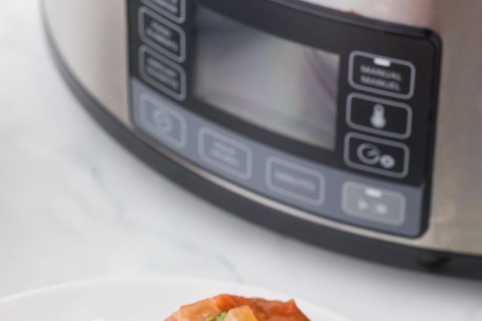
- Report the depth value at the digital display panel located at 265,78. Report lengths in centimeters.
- roughly 93.7 centimeters
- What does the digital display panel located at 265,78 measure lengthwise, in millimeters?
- roughly 72 millimeters
